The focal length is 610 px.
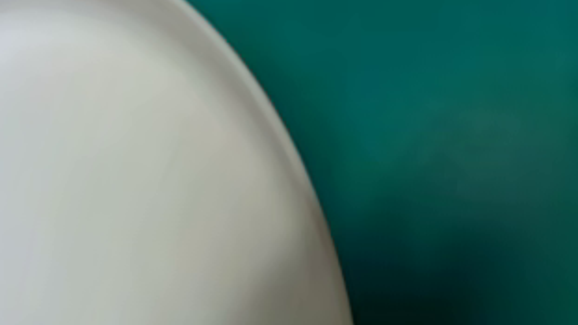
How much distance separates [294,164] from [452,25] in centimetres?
4.9

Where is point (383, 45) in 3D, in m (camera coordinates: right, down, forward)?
(0.022, -0.027, 0.139)

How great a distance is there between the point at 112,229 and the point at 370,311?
5.9 centimetres

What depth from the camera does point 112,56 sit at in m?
0.136

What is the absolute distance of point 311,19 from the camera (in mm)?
145

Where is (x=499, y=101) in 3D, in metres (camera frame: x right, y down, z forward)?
(0.047, -0.014, 0.130)

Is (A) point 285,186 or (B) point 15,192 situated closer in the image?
(A) point 285,186

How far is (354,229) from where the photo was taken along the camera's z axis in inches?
5.25

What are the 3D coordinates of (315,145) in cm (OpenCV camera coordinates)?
(0.6, -0.4, 13.9)

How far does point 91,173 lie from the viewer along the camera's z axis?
13.8 centimetres

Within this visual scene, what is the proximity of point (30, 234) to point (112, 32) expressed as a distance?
49 millimetres

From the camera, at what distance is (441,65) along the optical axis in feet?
0.442

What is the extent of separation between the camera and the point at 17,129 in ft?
0.473

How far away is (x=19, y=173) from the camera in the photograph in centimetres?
14.4

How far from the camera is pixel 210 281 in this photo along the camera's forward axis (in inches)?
4.99

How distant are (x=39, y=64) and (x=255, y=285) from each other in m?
0.070

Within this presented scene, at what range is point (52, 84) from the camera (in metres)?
0.141

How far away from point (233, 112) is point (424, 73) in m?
0.044

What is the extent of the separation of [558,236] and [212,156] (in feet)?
0.245
